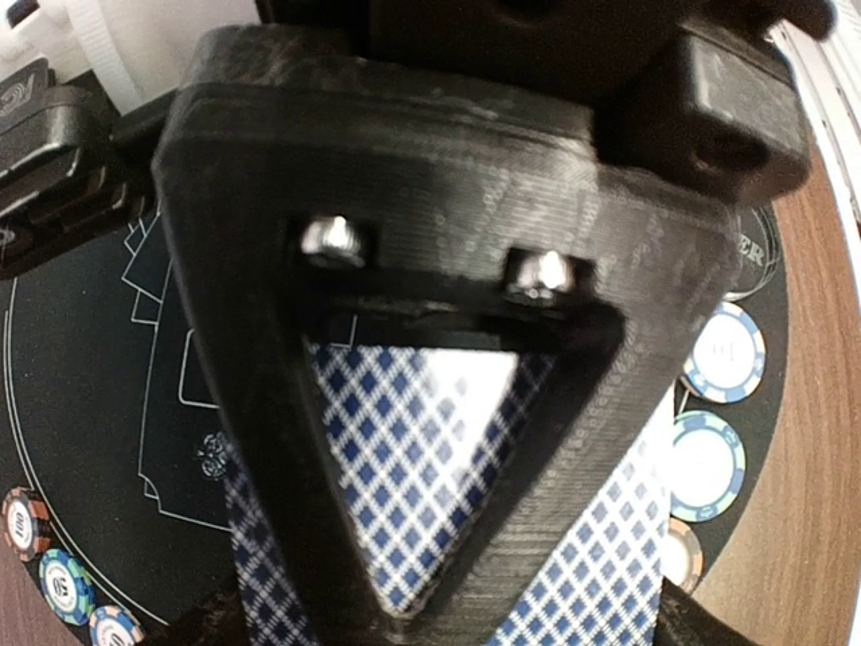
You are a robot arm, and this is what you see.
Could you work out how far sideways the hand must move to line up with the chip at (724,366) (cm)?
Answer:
right 11 cm
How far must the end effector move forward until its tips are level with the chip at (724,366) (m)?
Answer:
roughly 0.07 m
